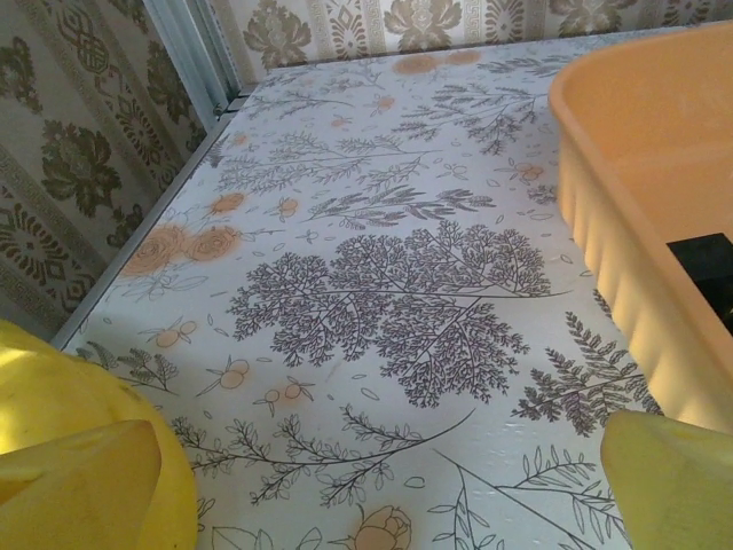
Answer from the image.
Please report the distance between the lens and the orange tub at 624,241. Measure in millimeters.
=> 135 millimeters
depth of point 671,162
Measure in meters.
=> 0.228 meters
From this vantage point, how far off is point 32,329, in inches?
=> 11.6 inches
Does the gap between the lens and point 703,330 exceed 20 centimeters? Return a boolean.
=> false
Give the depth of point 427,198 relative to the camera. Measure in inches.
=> 10.2 inches
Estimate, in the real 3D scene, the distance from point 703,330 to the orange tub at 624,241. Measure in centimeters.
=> 4.0 centimeters
